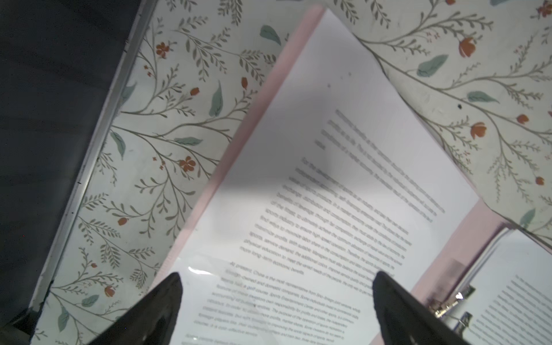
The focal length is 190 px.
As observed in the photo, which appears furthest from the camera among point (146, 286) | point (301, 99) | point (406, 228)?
point (146, 286)

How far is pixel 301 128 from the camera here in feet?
0.364

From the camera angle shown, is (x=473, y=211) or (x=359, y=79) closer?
(x=359, y=79)

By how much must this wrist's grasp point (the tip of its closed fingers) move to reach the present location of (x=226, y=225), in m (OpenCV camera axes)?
(-0.031, -0.019, 0.030)

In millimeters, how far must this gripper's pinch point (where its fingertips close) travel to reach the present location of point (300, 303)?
91

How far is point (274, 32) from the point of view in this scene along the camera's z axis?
18.5 cm

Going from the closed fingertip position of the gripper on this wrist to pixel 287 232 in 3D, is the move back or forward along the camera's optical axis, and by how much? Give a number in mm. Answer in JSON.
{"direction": "forward", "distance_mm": 43}

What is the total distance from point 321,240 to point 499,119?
211 mm

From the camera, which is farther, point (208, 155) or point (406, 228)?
point (208, 155)

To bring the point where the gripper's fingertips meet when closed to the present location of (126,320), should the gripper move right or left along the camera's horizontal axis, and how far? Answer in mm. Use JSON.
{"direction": "left", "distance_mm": 50}

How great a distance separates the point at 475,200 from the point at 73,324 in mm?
447

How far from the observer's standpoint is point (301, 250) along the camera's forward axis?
147mm

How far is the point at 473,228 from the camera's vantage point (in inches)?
7.75

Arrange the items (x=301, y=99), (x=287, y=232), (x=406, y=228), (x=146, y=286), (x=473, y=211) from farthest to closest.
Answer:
1. (x=146, y=286)
2. (x=473, y=211)
3. (x=406, y=228)
4. (x=287, y=232)
5. (x=301, y=99)

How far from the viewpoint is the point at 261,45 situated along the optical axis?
18.7 cm

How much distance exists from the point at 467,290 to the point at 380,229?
0.147 meters

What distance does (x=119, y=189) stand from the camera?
206 millimetres

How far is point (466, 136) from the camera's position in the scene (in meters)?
0.190

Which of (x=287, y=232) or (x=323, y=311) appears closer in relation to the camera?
(x=287, y=232)

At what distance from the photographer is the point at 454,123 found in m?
0.189

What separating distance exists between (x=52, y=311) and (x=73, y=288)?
0.039m

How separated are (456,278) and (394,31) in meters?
0.244

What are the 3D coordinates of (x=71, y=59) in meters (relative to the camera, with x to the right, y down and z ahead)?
(-0.198, -0.102, 0.187)

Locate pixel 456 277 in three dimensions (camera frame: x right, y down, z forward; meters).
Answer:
(0.192, 0.104, 0.206)

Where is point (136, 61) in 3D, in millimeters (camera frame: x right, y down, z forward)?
(-138, -103, 191)

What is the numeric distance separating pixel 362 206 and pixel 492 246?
171 mm

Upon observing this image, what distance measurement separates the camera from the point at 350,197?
0.140 metres
